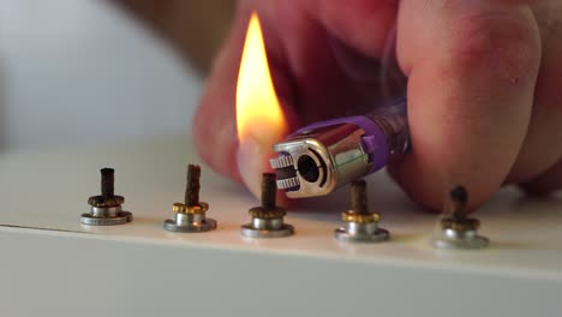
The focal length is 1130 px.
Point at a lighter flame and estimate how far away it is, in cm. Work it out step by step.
Pixel: (257, 91)
Edges: (252, 13), (262, 142)
Size in the image = √((262 - 252)² + (142 - 13)²) = 129 px
Actual size ≈ 2.9 cm
Depth = focal length · actual size / size in the image = 1130 · 2.9 / 129 = 25.4 cm
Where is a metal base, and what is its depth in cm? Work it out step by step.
Pixel: (460, 240)
Edges: (434, 239), (489, 240)
Size in the image = √((489 - 434)² + (240 - 239)²) = 55 px
Actual size ≈ 1.0 cm
Depth = focal length · actual size / size in the image = 1130 · 1.0 / 55 = 20.5 cm
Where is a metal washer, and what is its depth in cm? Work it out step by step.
Pixel: (362, 235)
Edges: (334, 235), (389, 237)
Size in the image = √((389 - 334)² + (237 - 235)²) = 55 px
Actual size ≈ 1.0 cm
Depth = focal length · actual size / size in the image = 1130 · 1.0 / 55 = 20.5 cm
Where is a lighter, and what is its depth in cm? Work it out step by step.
Pixel: (340, 150)
Edges: (277, 177), (406, 123)
Size in the image = √((406 - 277)² + (177 - 123)²) = 140 px
Actual size ≈ 2.8 cm
Depth = focal length · actual size / size in the image = 1130 · 2.8 / 140 = 22.6 cm
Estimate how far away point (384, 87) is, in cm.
32.1
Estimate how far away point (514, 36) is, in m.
0.235
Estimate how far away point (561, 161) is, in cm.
27.8
